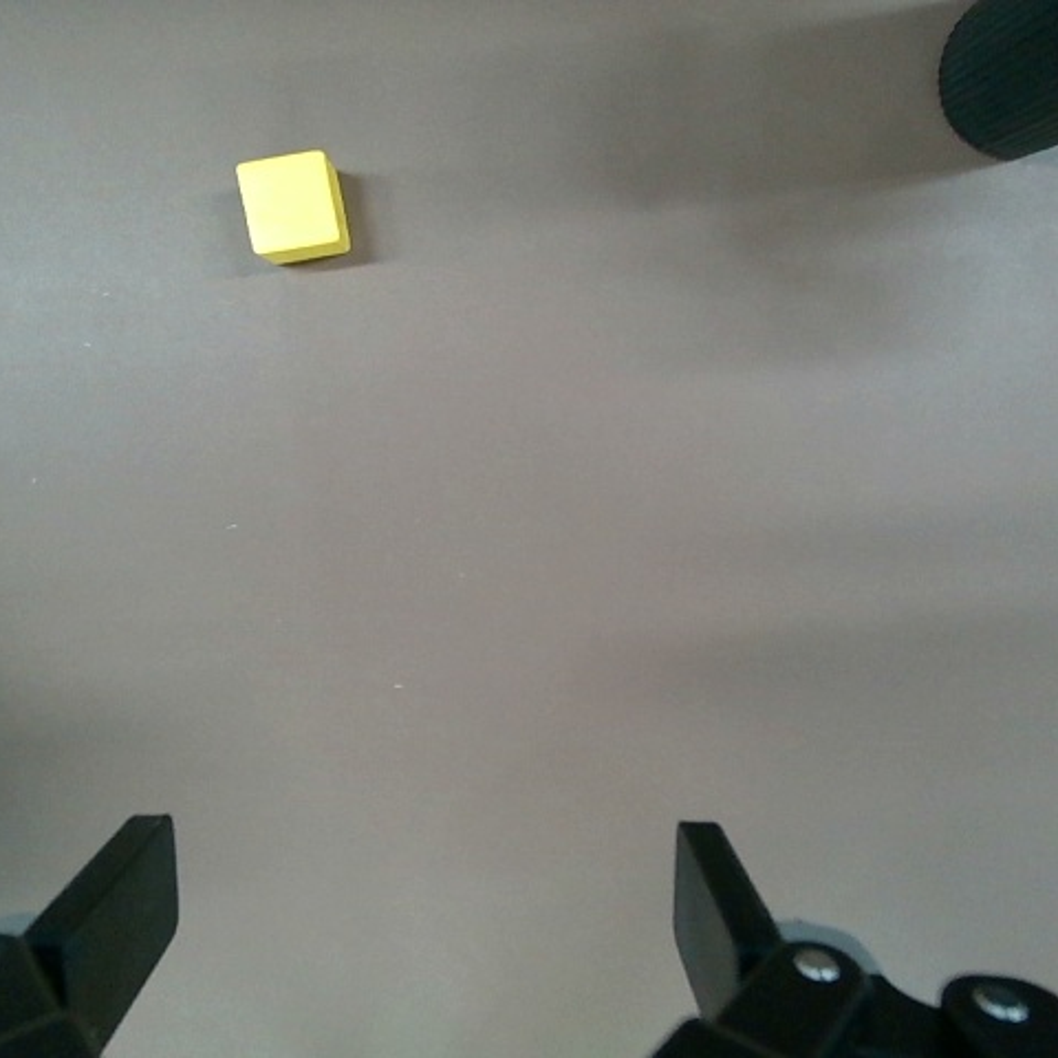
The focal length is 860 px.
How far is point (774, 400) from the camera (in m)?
0.534
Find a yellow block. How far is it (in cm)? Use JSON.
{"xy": [292, 192], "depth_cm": 46.1}
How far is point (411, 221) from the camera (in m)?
0.515
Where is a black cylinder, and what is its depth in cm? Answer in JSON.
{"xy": [1037, 71], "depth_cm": 40.2}
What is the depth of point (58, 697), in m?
0.579
